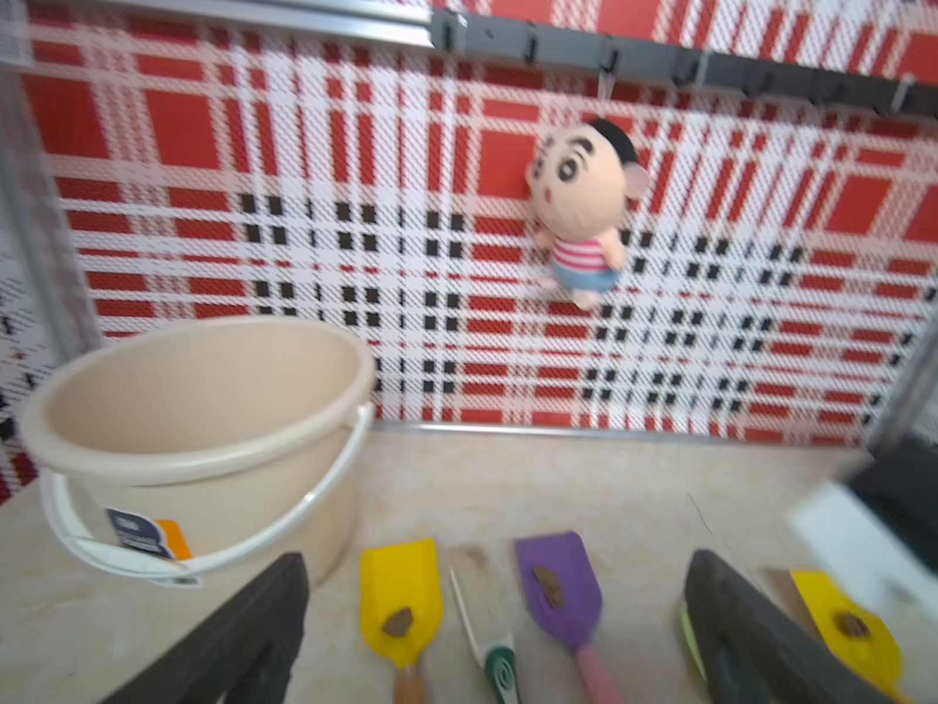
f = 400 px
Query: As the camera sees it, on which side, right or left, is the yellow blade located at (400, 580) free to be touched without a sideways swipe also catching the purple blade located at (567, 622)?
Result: Left.
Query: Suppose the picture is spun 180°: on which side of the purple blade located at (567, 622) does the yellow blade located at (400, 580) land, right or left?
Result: Right.
